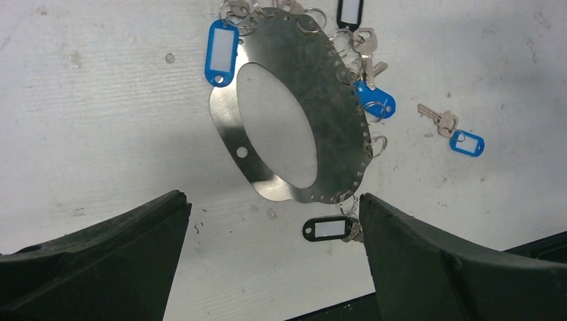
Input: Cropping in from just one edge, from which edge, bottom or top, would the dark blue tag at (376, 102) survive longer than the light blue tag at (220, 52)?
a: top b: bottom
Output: a
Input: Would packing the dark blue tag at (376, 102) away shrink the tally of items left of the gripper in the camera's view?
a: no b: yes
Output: a
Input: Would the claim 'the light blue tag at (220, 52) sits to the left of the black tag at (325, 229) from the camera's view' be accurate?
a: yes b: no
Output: a
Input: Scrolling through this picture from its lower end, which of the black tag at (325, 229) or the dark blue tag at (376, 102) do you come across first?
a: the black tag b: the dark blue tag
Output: a
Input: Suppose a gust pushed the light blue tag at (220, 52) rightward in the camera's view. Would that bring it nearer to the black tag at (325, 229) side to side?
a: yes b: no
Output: a
